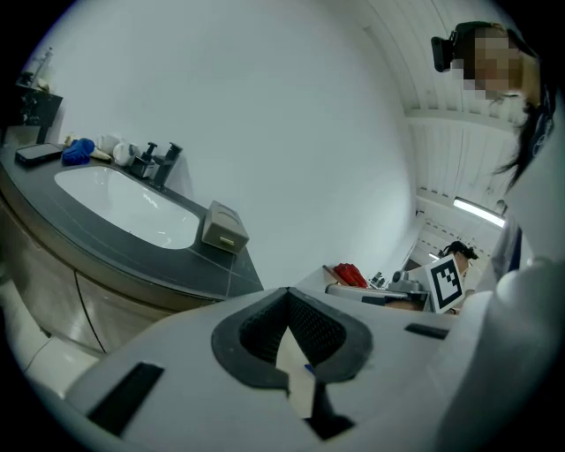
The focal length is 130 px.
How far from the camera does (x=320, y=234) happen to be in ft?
3.280

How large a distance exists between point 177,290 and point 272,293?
18.8 centimetres

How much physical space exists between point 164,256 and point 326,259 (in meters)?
1.185

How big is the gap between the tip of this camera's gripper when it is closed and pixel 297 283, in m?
1.134

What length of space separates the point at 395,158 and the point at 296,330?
1791mm

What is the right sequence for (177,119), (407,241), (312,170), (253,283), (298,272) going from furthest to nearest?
1. (407,241)
2. (298,272)
3. (312,170)
4. (177,119)
5. (253,283)

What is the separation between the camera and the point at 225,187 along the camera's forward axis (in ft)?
1.889

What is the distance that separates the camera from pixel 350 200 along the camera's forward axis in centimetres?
100.4

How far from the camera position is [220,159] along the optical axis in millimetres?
516

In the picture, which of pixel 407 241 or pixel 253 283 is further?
pixel 407 241

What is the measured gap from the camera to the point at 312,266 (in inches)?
44.05

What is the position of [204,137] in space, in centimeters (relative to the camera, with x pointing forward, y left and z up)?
(44.8, 33.1, 36.7)

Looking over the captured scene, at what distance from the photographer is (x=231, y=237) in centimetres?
35.6

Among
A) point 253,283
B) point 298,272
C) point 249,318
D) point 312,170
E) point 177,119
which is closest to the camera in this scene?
point 249,318

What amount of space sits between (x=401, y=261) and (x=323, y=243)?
3283 millimetres

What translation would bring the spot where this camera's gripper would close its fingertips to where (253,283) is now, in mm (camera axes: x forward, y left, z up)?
(206, 83, -96)

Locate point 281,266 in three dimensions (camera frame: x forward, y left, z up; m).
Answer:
(0.940, 0.018, -0.300)

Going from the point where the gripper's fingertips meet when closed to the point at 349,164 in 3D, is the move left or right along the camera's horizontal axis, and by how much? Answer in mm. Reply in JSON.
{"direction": "right", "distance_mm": 463}

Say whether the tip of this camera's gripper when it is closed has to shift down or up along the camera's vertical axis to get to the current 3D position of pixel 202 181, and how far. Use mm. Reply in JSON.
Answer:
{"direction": "up", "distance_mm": 245}

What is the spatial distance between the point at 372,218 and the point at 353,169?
2.259 ft

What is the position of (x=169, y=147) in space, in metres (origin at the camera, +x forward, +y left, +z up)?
(0.374, 0.439, 0.297)

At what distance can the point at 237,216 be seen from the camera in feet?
1.736

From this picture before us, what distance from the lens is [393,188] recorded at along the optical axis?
130.5 centimetres

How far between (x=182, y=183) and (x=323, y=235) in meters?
0.959

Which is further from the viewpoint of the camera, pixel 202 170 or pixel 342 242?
pixel 342 242

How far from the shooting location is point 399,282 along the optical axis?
162 mm
